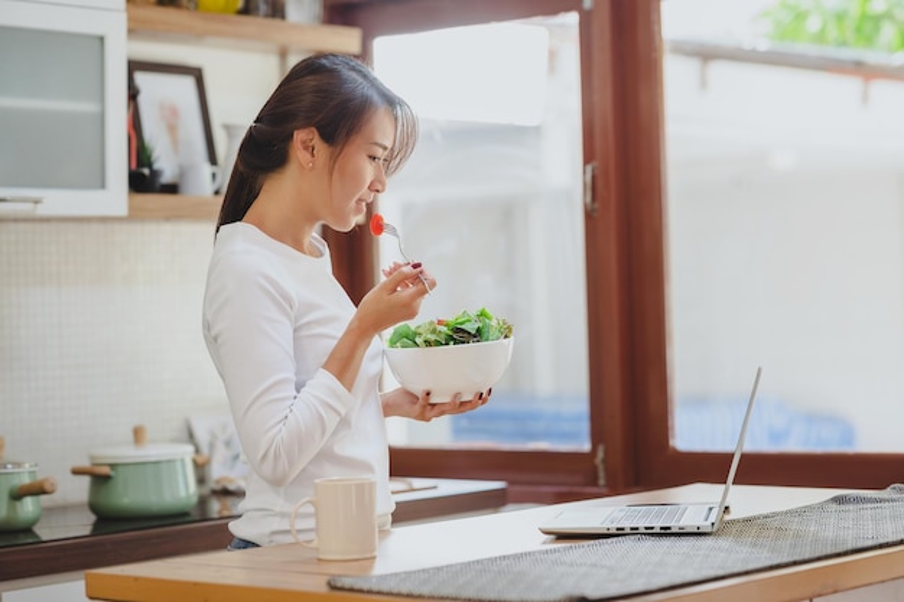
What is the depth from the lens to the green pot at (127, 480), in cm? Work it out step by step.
Opposite edges: (71, 472), (194, 463)
Actual size parallel to the image plane ≈ 26.9 cm
Apparent size = sqrt((194 - 71)^2 + (472 - 463)^2) = 123 px
Focal length ≈ 1420 px
Distance from the camera = focal length * actual size / apparent size = 1420 * 26.9 / 123 = 310.6 cm
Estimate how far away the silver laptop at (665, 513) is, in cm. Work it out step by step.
Opposite edges: (541, 532), (762, 372)
Actual size parallel to the image plane ≈ 37.4 cm
Apparent size = sqrt((762 - 541)^2 + (532 - 372)^2) = 273 px
Distance from the camera = focal length * actual size / apparent size = 1420 * 37.4 / 273 = 194.5 cm
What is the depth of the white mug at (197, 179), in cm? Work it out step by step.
Opposite edges: (179, 179), (221, 179)
Actual size parallel to the image plane ≈ 10.2 cm
Apparent size = 221 - 179 = 42 px
Distance from the camera = focal length * actual size / apparent size = 1420 * 10.2 / 42 = 344.9 cm
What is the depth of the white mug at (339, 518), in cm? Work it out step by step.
Opposite edges: (290, 518), (377, 518)
Actual size parallel to the image plane ≈ 10.9 cm
Apparent size = 377 - 290 = 87 px
Distance from the camera = focal length * actual size / apparent size = 1420 * 10.9 / 87 = 177.9 cm
